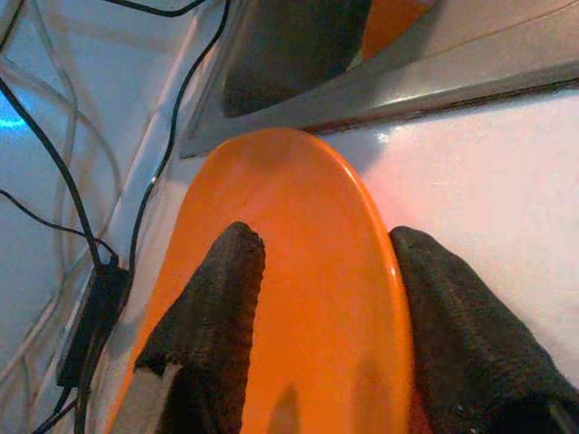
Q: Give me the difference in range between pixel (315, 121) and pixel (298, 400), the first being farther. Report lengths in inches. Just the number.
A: 1.6
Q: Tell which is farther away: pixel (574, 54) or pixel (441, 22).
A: pixel (441, 22)
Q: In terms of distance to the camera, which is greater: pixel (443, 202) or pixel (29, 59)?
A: pixel (29, 59)
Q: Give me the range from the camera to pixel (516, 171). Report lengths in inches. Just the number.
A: 3.9
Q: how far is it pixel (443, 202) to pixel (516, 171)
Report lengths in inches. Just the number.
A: 0.9
